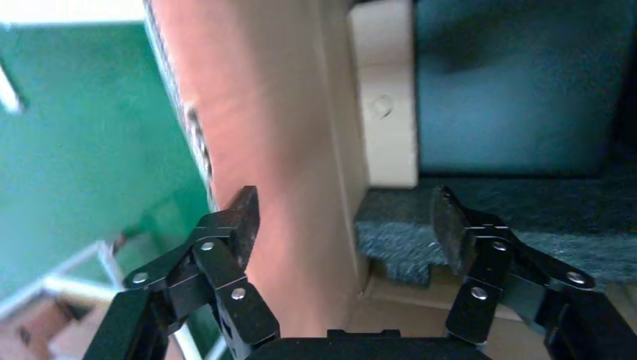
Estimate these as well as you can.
> what depth is point column 122, row 307 at
86 mm
> I'd like to know the distance between point column 148, row 280 and point column 545, row 310.
122 mm
> Distance of point column 183, row 258 from the lens?
111 mm
